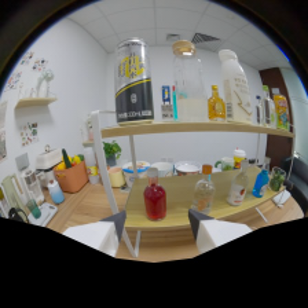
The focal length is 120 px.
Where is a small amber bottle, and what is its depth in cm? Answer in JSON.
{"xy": [216, 105], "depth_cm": 24.4}
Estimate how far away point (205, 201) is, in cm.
18.4
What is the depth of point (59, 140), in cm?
81.3
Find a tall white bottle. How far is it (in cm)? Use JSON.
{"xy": [235, 84], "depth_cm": 13.1}
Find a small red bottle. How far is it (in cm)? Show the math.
Position in the image: (154, 201)
Edge pixels: (143, 194), (165, 194)
Apparent span = 165 − 143 = 22 px
True span ≈ 3.6 cm
Distance from the camera = focal length × true span ÷ apparent span = 120 × 3.6 ÷ 22 = 19.6 cm
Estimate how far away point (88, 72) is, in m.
1.118
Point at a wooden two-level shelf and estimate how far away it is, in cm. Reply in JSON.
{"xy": [206, 128], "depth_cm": 13.4}
